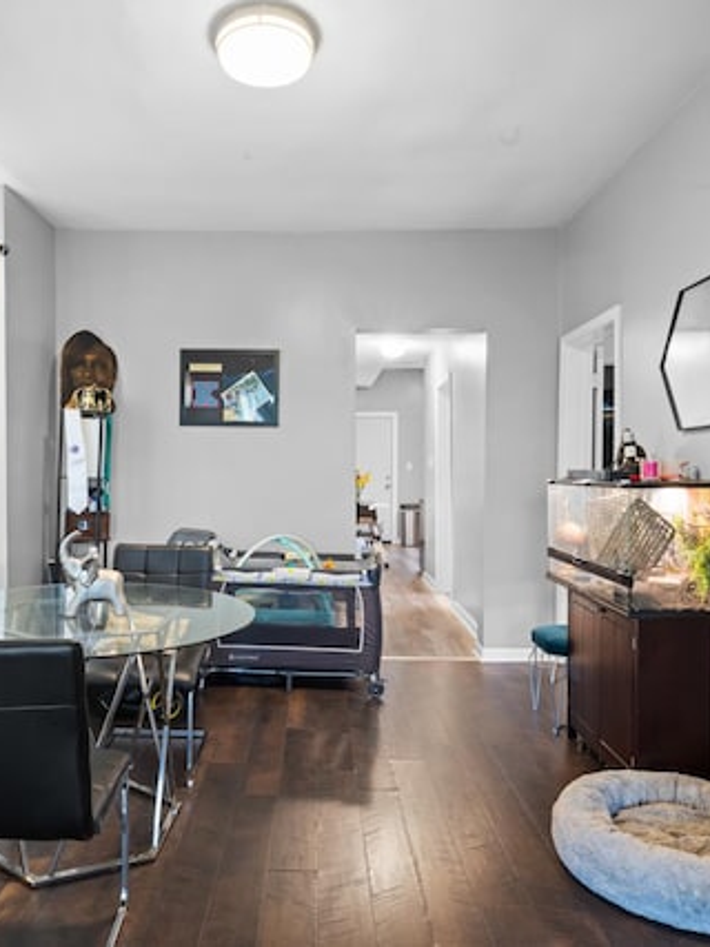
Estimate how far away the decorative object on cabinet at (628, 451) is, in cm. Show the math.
Edges: (633, 432), (618, 477)
Real size ≈ 20.8 cm
Size in the image = √((633 - 618)² + (477 - 432)²) = 47 px
Focal length ≈ 700 px
Distance = focal length · real size / size in the image = 700 · 20.8 / 47 = 309.8 cm
